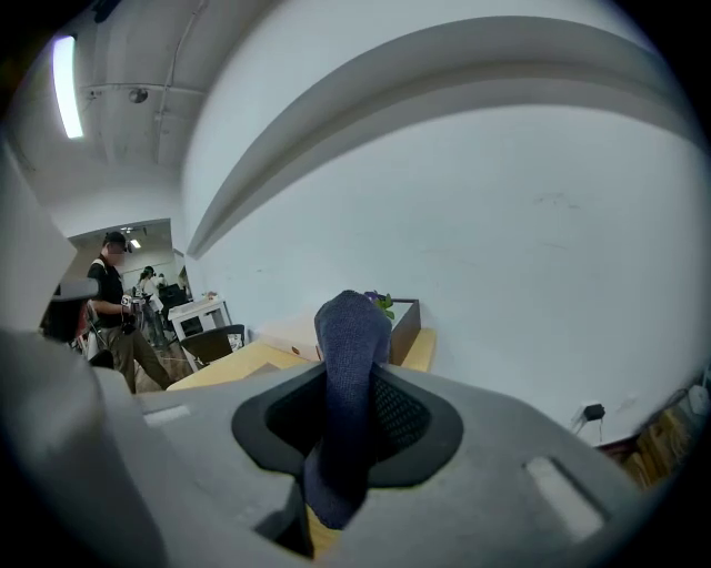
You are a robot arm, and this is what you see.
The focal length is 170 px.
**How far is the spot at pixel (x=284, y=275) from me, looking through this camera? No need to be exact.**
About 77 centimeters.

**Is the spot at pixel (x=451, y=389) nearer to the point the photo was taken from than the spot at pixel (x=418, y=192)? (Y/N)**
Y.

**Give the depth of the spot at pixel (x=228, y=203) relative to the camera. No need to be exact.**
About 88 centimeters.

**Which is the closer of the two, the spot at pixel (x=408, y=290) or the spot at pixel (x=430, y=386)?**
The spot at pixel (x=430, y=386).

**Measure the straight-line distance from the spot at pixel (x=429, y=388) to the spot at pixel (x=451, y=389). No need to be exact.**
About 1 centimeter.

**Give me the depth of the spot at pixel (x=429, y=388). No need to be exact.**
About 7 centimeters.

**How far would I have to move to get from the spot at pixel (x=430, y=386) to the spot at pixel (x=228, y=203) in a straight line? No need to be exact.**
About 130 centimeters.

